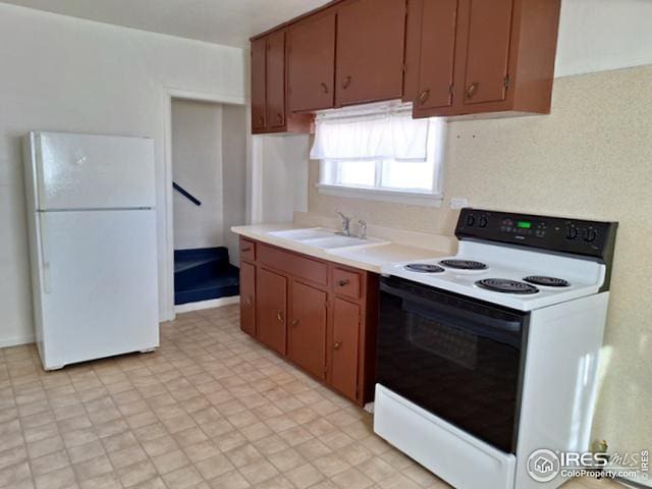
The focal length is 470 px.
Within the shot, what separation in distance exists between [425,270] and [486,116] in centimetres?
88

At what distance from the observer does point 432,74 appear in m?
2.35

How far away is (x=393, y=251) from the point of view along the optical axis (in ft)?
9.23

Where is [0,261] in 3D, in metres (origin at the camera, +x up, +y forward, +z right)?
(-0.12, 3.38, -2.34)

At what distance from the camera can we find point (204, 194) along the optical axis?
524 centimetres

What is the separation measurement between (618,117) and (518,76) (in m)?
0.45

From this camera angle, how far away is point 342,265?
2635 mm

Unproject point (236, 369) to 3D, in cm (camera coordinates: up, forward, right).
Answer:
(-85, 320, -61)

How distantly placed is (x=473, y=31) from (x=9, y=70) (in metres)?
3.06

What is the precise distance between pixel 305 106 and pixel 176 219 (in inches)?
96.6

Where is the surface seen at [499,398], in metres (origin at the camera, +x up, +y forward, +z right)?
(-0.59, 1.79, 0.66)

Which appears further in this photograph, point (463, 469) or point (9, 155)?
point (9, 155)

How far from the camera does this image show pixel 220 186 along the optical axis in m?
5.32

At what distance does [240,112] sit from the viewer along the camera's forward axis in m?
4.81

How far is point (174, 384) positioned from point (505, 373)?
6.79ft

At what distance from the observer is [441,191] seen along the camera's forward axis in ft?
9.14

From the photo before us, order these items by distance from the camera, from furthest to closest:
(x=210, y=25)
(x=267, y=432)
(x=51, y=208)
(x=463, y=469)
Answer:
(x=210, y=25), (x=51, y=208), (x=267, y=432), (x=463, y=469)

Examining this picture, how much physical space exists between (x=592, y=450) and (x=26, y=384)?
317 centimetres

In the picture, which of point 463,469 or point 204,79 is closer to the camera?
point 463,469

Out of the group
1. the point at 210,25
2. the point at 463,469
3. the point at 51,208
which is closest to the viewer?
the point at 463,469

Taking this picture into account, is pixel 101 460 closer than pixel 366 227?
Yes

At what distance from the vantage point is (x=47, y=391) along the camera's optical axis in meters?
2.82

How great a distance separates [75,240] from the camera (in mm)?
3006
